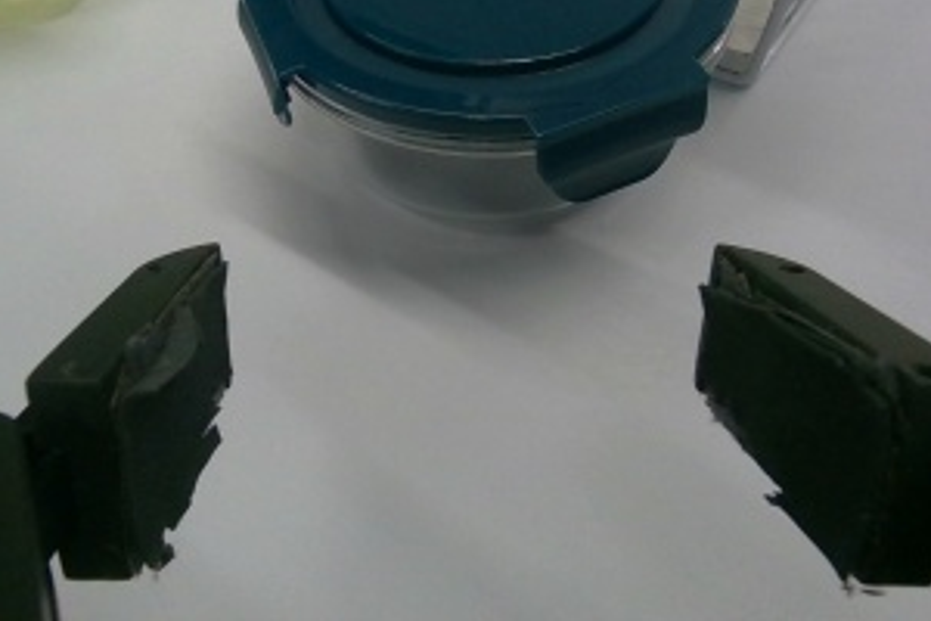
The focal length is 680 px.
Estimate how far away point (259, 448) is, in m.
0.196
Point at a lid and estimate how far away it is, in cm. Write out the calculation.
Position in the image: (501, 7)
Endpoints: (249, 38), (718, 38)
Size in the image = 718 - 249 = 469 px
Real size ≈ 13.1 cm
Depth = focal length · real size / size in the image = 680 · 13.1 / 469 = 19.0 cm
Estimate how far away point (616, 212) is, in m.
0.234
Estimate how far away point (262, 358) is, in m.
0.213
